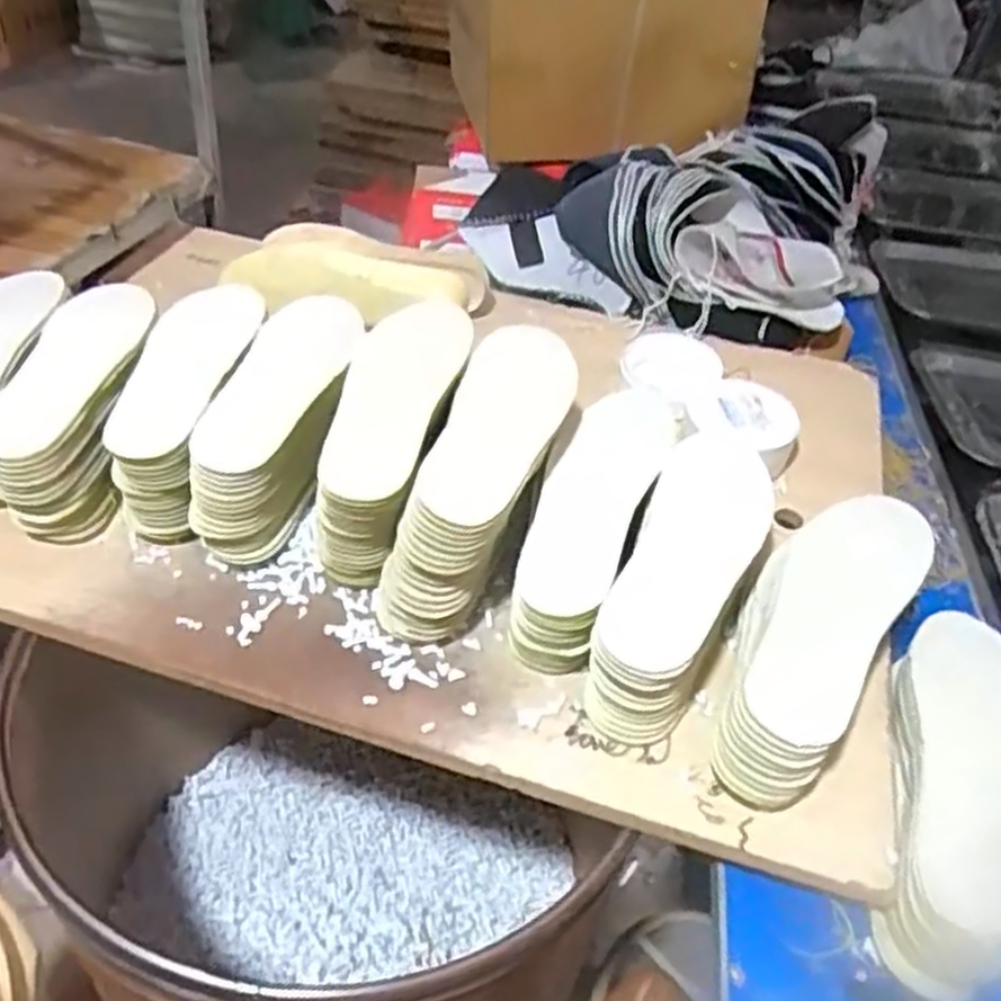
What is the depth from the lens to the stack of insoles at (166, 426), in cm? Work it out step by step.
Edges: (223, 284), (138, 535)
Real size across the view ≈ 24.1 cm
Apparent size = sqrt((223 - 138)^2 + (535 - 284)^2) = 265 px
Focal length ≈ 870 px
Depth = focal length * real size / apparent size = 870 * 24.1 / 265 = 79.1 cm
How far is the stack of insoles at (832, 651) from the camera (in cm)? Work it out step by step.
Edges: (890, 497), (734, 797)
Real size across the view ≈ 25.1 cm
Apparent size = sqrt((890 - 734)^2 + (797 - 497)^2) = 338 px
Depth = focal length * real size / apparent size = 870 * 25.1 / 338 = 64.6 cm
